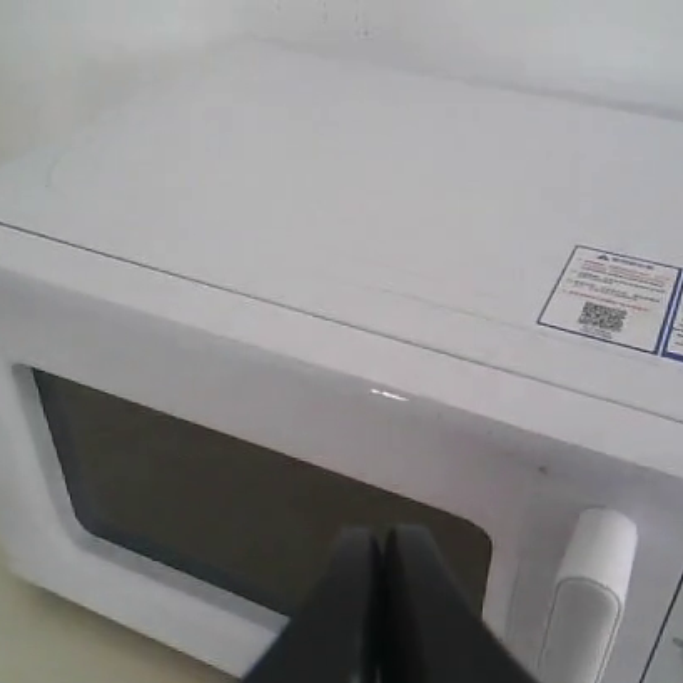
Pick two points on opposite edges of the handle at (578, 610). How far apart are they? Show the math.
Physical size ≈ 2.1 cm
Endpoints: (550, 604), (620, 619)
Apparent size = √((620 - 550)² + (619 - 604)²) = 72 px
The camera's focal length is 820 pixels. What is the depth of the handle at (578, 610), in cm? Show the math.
Distance from the camera = focal length · physical size / apparent size = 820 · 2.1 / 72 = 23.9 cm
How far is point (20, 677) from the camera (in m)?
0.49
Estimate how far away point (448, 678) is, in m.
0.08
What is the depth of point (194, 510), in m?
0.40
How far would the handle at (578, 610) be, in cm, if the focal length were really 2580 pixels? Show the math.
Distance from the camera = focal length · physical size / apparent size = 2580 · 2.1 / 72 = 75.2 cm
